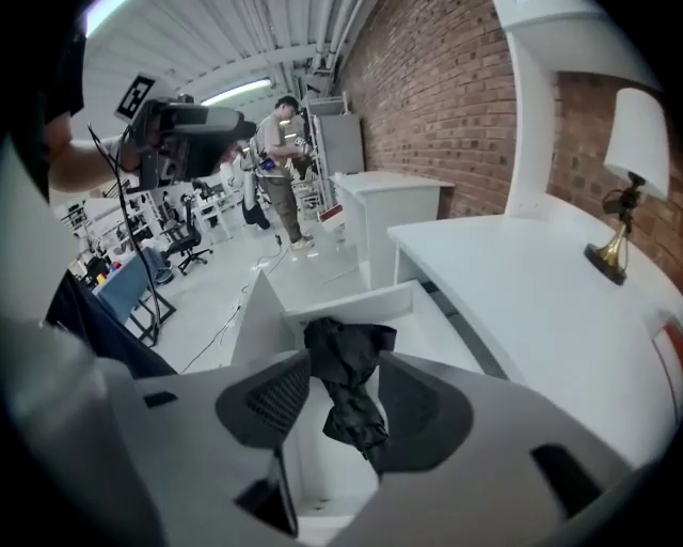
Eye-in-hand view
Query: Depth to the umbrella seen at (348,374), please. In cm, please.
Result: 22 cm.
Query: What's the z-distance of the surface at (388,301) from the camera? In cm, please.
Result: 35 cm.
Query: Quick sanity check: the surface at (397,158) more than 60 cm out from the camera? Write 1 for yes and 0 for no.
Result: 1
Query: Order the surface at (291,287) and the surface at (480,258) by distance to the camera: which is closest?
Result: The surface at (480,258).
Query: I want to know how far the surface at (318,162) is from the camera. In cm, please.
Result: 225 cm.
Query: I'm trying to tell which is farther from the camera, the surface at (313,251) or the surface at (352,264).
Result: The surface at (313,251).
